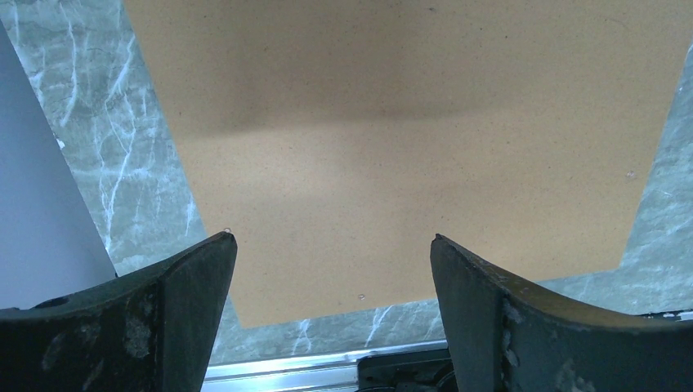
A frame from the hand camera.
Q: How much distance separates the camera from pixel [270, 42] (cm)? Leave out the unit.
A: 18.6
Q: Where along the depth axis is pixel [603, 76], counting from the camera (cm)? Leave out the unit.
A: 20.9
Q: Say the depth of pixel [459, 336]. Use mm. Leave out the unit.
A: 112
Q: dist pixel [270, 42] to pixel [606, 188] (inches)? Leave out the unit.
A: 9.6
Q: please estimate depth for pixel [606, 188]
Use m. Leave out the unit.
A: 0.246
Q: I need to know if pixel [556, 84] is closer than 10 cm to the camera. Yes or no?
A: No
